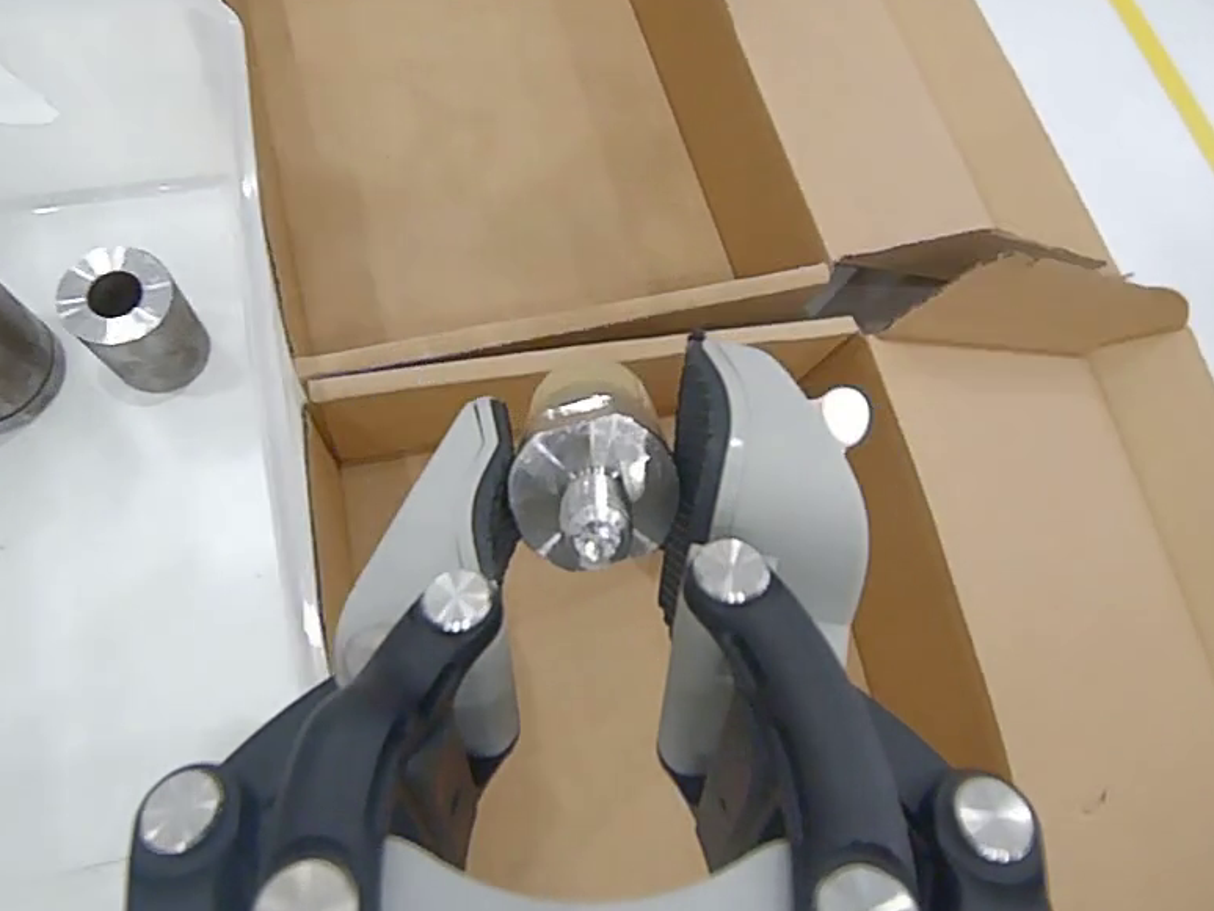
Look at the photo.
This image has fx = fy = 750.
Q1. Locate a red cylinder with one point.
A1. I can't tell, because I don't see any red cylinder.

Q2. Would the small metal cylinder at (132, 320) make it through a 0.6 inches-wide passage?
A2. no

